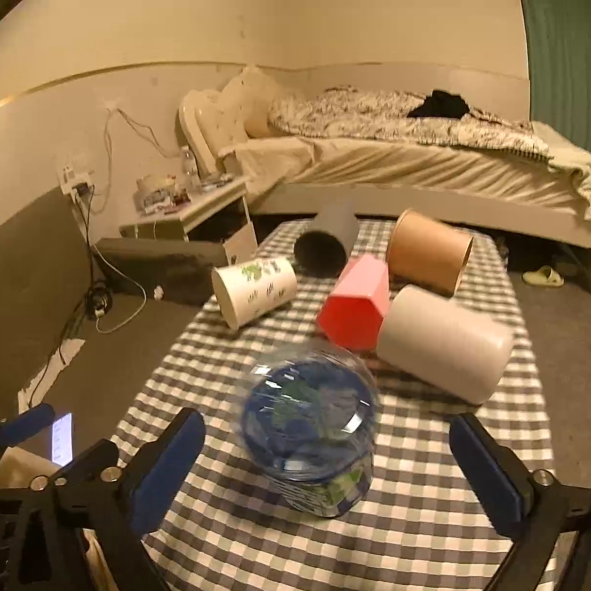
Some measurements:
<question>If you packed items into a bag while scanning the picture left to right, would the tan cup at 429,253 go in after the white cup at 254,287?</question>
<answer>yes</answer>
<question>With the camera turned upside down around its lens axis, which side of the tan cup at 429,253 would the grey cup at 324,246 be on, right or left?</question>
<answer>right</answer>
